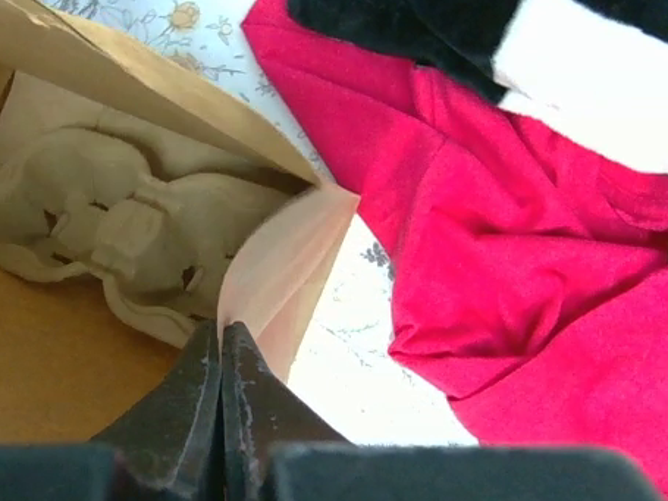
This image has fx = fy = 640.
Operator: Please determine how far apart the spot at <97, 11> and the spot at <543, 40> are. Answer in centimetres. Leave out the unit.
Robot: 28.3
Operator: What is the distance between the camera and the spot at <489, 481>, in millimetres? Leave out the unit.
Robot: 34
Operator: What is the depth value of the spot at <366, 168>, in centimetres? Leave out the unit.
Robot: 40.3
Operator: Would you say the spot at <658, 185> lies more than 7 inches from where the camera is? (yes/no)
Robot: yes
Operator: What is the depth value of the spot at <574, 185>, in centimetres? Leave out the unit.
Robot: 39.8
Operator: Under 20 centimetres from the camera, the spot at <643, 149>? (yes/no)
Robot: no
